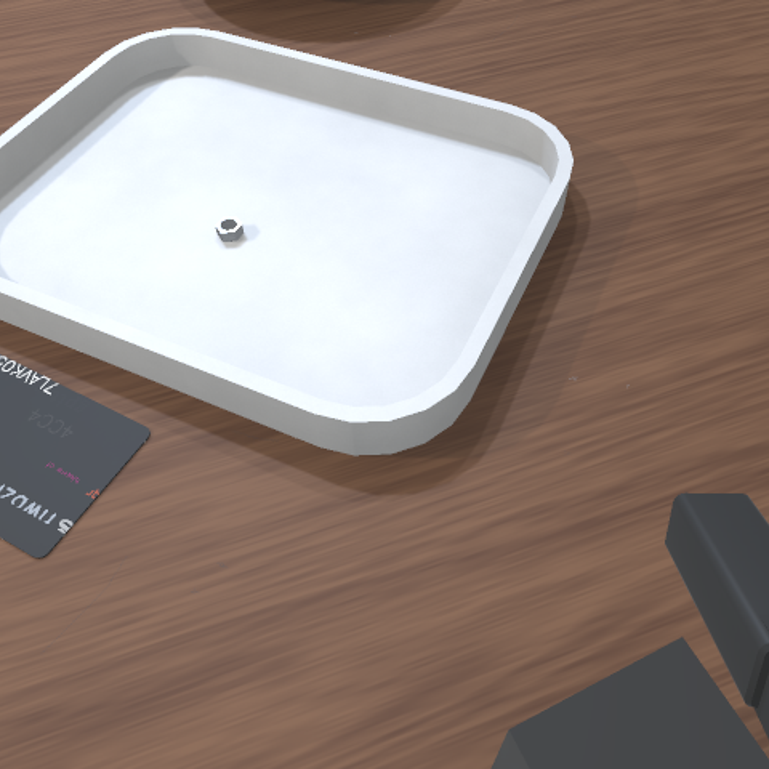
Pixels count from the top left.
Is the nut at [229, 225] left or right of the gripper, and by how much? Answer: 5.8 cm to the left.
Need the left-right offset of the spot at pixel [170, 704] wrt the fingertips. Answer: 5.1 cm to the left.
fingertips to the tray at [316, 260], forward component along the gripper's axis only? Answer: 21.5 cm.
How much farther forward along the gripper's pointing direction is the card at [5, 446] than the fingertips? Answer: 14.1 cm.
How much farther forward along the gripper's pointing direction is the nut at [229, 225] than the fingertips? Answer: 23.2 cm.
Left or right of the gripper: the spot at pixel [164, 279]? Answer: Left.
